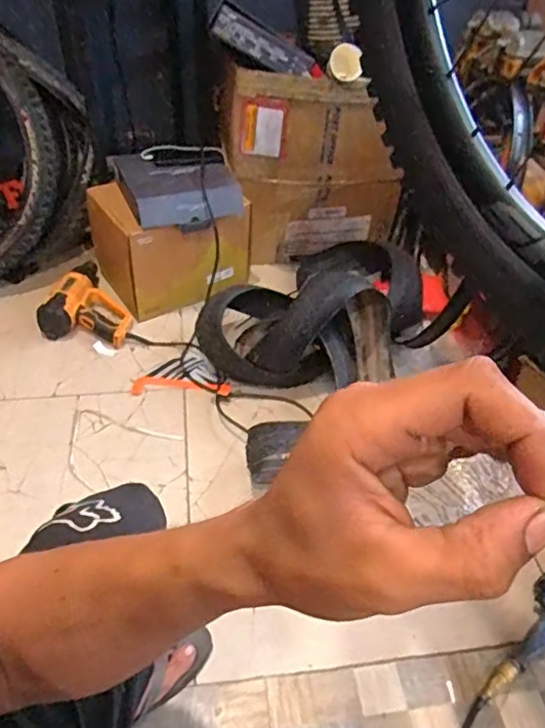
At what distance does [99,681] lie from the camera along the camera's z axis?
328mm

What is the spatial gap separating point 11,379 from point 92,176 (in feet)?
1.85

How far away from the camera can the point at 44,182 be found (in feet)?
4.49

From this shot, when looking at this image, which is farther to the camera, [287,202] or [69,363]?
[287,202]

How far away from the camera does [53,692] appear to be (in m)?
0.33

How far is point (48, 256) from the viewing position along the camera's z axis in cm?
155.0

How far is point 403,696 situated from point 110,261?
1.18m

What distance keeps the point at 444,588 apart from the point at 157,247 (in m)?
1.22

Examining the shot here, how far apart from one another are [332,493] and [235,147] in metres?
1.28

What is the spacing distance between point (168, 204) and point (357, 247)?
543 mm

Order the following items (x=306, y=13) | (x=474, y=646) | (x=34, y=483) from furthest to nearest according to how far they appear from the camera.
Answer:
(x=306, y=13) → (x=34, y=483) → (x=474, y=646)

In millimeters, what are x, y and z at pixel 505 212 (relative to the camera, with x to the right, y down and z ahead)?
(174, -113, 433)

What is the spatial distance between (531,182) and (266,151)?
2.091ft

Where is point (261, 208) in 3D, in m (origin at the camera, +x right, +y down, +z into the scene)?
(-0.027, -0.394, 1.469)

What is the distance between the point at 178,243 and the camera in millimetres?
1323

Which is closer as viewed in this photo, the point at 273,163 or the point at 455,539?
the point at 455,539

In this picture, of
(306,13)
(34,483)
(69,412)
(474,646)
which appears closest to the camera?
(474,646)

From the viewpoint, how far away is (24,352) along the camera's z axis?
1311 mm

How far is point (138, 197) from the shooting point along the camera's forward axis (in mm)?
1249

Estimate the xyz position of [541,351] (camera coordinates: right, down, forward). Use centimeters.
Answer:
(18.4, -0.9, 39.7)

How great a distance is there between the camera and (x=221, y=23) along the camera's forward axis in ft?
3.97

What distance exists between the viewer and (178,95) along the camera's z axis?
168.1 cm

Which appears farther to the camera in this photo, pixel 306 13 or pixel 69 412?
pixel 306 13
